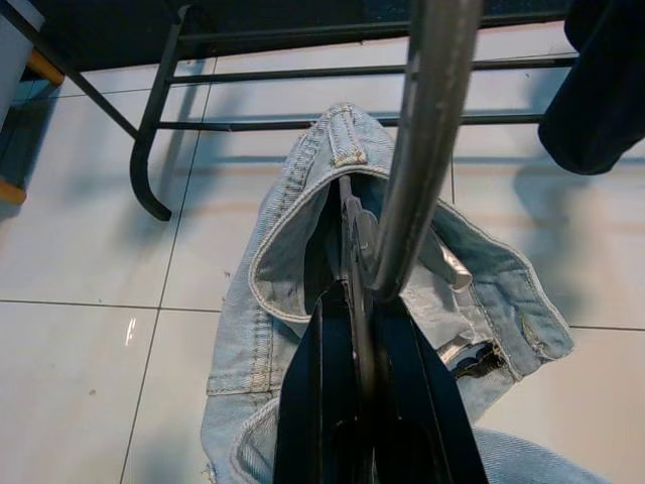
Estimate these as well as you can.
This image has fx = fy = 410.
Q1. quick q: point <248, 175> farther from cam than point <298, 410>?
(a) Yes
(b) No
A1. (a) Yes

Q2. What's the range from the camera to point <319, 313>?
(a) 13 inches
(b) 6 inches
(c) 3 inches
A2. (c) 3 inches

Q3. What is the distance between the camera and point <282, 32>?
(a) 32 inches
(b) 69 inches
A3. (a) 32 inches

